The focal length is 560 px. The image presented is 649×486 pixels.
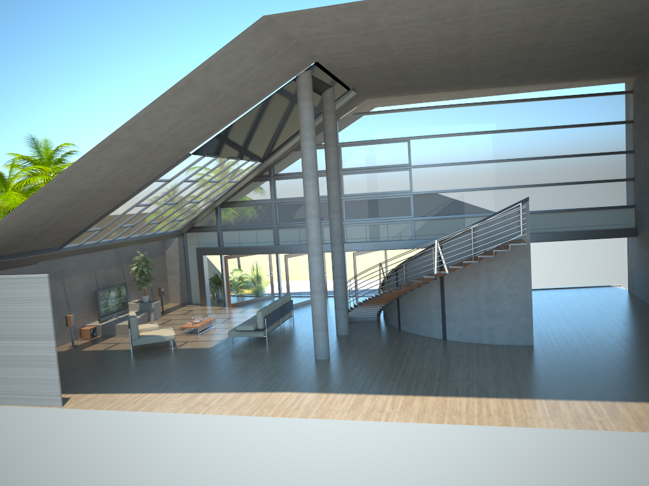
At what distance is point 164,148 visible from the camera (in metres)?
12.8

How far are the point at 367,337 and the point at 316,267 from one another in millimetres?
3147

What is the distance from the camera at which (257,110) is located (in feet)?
45.1

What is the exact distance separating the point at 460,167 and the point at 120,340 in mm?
12214

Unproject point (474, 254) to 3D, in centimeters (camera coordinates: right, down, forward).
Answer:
(374, 28, 1402)

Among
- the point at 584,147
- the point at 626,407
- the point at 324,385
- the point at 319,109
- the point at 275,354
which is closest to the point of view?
the point at 626,407

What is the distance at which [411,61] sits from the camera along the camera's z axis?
45.2 feet

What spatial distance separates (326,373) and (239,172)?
8299mm

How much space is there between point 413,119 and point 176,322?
34.7 ft

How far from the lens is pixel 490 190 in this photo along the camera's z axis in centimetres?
1885

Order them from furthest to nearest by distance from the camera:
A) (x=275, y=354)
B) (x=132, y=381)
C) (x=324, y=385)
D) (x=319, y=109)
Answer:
(x=319, y=109)
(x=275, y=354)
(x=132, y=381)
(x=324, y=385)

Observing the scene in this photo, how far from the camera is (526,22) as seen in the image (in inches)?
435

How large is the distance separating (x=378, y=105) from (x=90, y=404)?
46.1 feet

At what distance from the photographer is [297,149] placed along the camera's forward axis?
19903 mm

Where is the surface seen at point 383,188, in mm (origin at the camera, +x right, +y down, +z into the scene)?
(2015, -1884, 19320)

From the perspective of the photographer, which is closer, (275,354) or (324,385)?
(324,385)

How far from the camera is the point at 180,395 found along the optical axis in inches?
465

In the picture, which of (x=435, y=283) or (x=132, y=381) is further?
(x=435, y=283)

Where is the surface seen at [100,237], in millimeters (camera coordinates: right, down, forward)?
(-6566, -158, 16473)

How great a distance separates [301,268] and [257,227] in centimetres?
224

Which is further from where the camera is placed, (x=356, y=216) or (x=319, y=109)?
(x=356, y=216)

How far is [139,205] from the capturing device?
15584 mm

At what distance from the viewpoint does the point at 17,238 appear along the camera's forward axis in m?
12.9
